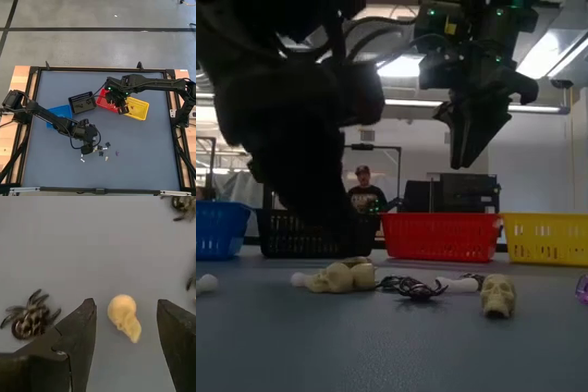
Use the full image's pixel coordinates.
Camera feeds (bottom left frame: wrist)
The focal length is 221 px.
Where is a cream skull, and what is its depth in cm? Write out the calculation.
Location: (123, 316)
Edge pixels: (112, 322), (136, 316)
Apparent size = √((136 - 112)² + (322 - 316)²) = 25 px
Actual size ≈ 1.3 cm
Distance = focal length · actual size / apparent size = 221 · 1.3 / 25 = 11.5 cm
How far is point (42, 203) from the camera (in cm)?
13.7
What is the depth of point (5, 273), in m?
0.126
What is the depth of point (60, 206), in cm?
13.7
